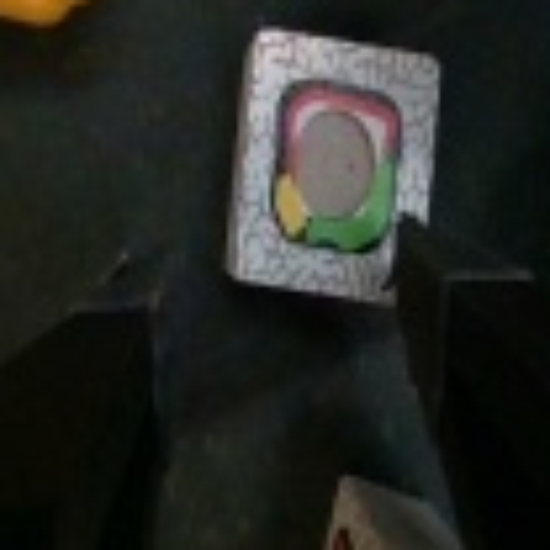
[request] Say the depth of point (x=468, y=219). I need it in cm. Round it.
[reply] Around 18 centimeters.
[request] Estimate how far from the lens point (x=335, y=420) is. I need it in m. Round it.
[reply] Looks like 0.18 meters.
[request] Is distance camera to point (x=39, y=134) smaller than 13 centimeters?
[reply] No.
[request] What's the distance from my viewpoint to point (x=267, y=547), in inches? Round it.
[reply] I'd estimate 7 inches.
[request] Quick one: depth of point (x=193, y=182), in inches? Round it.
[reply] About 7 inches.
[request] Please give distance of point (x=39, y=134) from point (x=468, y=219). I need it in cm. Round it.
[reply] That's roughly 9 centimeters.
